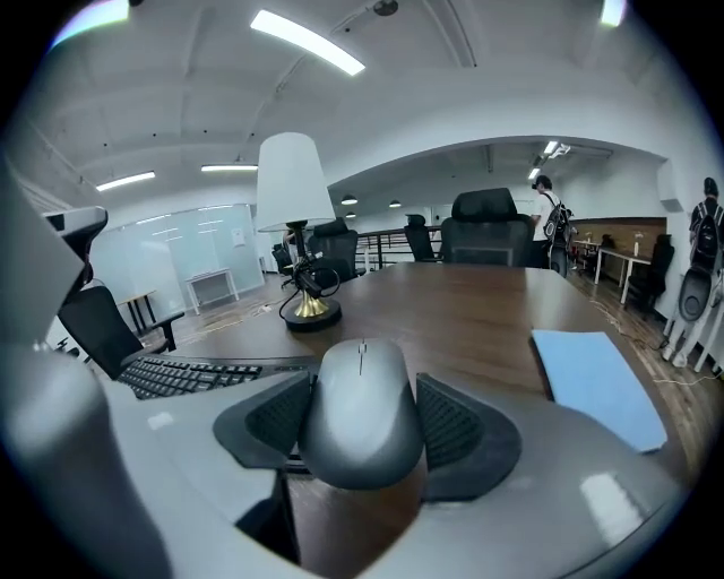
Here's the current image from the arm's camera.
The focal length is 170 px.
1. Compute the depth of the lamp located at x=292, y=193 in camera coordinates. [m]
I'd estimate 0.249 m.
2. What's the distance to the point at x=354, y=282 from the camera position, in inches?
The camera is 26.5 in from the point at x=354, y=282.
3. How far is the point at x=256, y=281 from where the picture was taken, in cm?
Roughly 455.6 cm from the viewpoint.
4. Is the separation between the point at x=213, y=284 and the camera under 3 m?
no
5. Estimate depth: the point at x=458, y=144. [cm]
176.9 cm, roughly.
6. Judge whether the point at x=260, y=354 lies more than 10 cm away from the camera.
yes
